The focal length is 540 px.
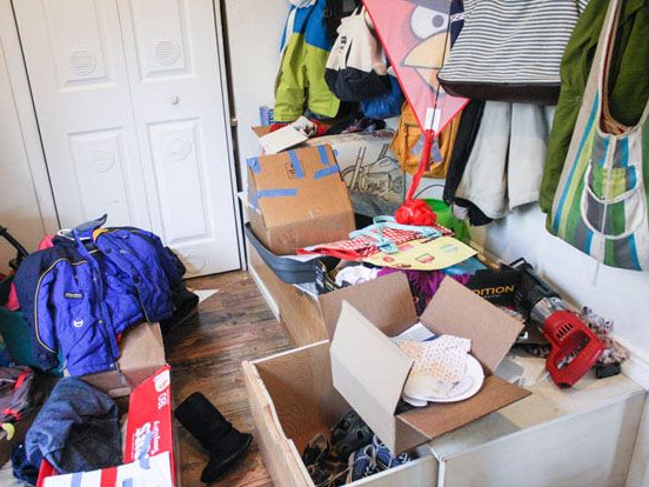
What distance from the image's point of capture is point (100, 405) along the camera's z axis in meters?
1.66

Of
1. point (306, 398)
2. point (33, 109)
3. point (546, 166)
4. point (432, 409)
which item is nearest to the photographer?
point (432, 409)

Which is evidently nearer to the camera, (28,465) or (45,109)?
(28,465)

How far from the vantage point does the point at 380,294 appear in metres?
1.33

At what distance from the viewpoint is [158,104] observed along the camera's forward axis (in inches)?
94.2

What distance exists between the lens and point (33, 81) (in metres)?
2.20

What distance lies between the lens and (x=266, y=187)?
1.93 metres

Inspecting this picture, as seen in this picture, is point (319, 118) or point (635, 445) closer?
point (635, 445)

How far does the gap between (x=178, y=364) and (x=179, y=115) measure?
43.8 inches

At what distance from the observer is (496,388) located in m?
1.09

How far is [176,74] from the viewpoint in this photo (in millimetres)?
2379

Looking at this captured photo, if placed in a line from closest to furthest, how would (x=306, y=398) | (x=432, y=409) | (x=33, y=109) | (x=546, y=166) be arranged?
(x=432, y=409) → (x=546, y=166) → (x=306, y=398) → (x=33, y=109)

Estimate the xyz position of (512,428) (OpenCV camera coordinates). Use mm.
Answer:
(395, 390, 1136)

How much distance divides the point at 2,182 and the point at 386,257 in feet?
5.71

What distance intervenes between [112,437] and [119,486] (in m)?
0.30

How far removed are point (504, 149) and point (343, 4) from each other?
127cm

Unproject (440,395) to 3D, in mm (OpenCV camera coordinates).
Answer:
(232, 305, 1080)

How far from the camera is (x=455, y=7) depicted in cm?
152

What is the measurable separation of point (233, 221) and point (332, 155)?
86cm

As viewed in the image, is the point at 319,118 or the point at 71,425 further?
the point at 319,118

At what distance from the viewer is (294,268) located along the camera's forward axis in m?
1.74

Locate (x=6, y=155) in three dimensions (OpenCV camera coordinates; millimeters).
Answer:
(-1344, -370, 2265)

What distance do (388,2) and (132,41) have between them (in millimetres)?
1192
